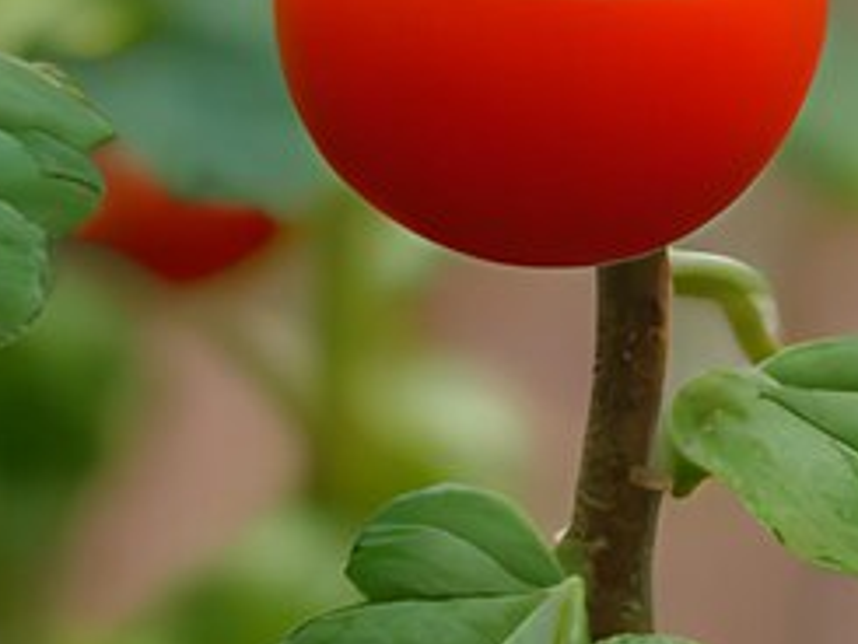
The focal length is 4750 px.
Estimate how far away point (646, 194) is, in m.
0.438
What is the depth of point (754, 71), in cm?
44.1
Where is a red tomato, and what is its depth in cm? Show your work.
Location: (551, 29)
Edge pixels: (278, 22), (817, 29)
Size in the image = sqrt((817 - 278)**2 + (29 - 22)**2) = 539 px
Actual size ~ 5.0 cm
Depth = focal length * actual size / size in the image = 4750 * 5.0 / 539 = 44.1 cm
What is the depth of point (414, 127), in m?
0.436
